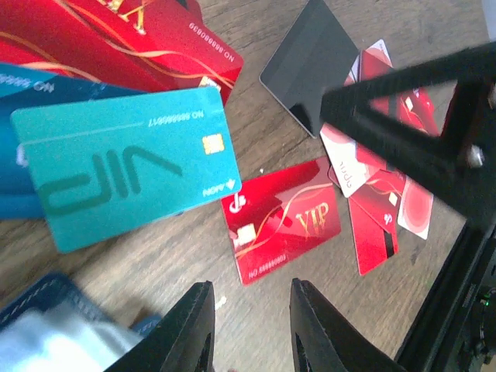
**Suppose the frame were flipped horizontally; would the teal credit card at (118, 164) then be leftward of the red credit card at (281, 215)?
[A] no
[B] yes**
A

**From the camera's view, which side of the red credit card at (281, 215) faces away from the teal credit card at (118, 164), left or right, so a sideways reach there won't hit the teal credit card at (118, 164)?
[A] right
[B] left**
A

